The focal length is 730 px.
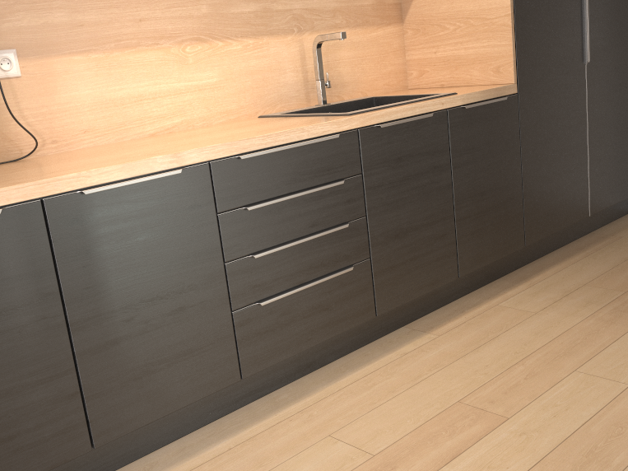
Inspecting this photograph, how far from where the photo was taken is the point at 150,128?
8.63 ft

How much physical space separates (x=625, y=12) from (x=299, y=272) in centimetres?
246

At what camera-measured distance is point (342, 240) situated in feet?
8.24

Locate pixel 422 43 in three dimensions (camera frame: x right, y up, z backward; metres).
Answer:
(0.51, 0.90, -3.42)

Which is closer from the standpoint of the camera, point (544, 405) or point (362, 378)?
point (544, 405)

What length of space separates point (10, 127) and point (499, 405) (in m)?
1.73

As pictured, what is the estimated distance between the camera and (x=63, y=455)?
74.9 inches

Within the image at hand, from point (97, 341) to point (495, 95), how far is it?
1926 mm

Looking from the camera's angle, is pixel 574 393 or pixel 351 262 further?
pixel 351 262

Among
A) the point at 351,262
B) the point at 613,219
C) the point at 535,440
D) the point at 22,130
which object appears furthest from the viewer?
the point at 613,219

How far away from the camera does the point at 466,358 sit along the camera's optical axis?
251 cm

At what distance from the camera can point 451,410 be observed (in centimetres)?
218

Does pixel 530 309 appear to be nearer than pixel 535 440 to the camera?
No

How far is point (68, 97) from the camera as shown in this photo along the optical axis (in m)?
2.42

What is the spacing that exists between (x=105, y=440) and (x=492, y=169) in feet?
6.24

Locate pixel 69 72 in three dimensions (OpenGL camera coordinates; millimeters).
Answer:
(-806, 536, -2409)

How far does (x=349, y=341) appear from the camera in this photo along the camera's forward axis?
2660mm

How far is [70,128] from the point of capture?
7.98 ft

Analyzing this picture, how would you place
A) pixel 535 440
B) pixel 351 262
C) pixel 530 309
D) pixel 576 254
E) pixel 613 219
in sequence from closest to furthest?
pixel 535 440, pixel 351 262, pixel 530 309, pixel 576 254, pixel 613 219

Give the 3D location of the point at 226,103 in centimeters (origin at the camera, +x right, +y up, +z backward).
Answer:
(-34, 51, -284)

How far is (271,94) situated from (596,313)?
5.04 feet

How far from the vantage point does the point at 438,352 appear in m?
2.58

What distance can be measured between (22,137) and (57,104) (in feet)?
0.52
